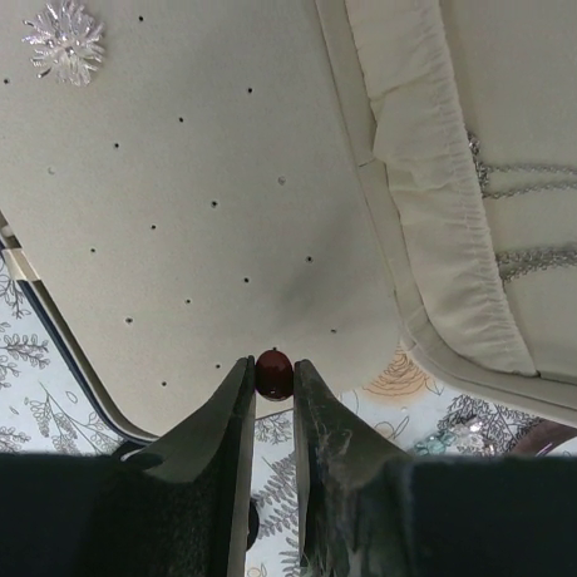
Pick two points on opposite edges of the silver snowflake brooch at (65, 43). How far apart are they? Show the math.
Actual size ≈ 1.8 cm
Endpoints: (28, 43), (97, 43)
Size in pixels = 97 − 28 = 69 px
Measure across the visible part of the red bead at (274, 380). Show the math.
Actual size ≈ 1.5 cm
Endpoints: (274, 350), (274, 400)
Size in pixels = 400 − 350 = 50 px
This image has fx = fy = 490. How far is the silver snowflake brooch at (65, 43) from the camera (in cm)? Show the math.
Depth = focal length × actual size ÷ size in pixels = 490 × 1.8 ÷ 69 = 12.8 cm
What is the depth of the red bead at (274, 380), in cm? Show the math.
Depth = focal length × actual size ÷ size in pixels = 490 × 1.5 ÷ 50 = 14.7 cm
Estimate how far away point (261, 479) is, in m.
0.23
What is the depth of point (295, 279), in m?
0.15
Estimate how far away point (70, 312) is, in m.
0.16
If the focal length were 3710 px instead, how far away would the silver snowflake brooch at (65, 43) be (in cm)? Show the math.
Depth = focal length × actual size ÷ size in pixels = 3710 × 1.8 ÷ 69 = 96.8 cm
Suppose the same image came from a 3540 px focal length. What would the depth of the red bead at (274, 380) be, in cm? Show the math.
Depth = focal length × actual size ÷ size in pixels = 3540 × 1.5 ÷ 50 = 106.2 cm
